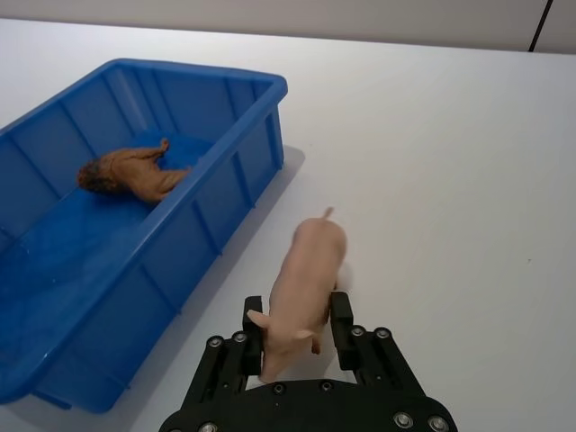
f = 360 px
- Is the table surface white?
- Yes, the table surface is white.
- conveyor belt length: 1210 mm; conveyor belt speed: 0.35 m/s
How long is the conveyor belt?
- 1210 mm
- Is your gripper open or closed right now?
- Your gripper is open, with its fingers spread apart on either side of a toy pig.
- What's the depth of the pale pink pig at [303, 283] in this frame?
- 0.169 m
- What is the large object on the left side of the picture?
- A blue plastic bin
- Camera-to-spot at pixel [165, 316] range?
- 0.204 m
- What's the additional depth of the spot at pixel [313, 130] compared with the spot at pixel [312, 417]?
- 0.225 m
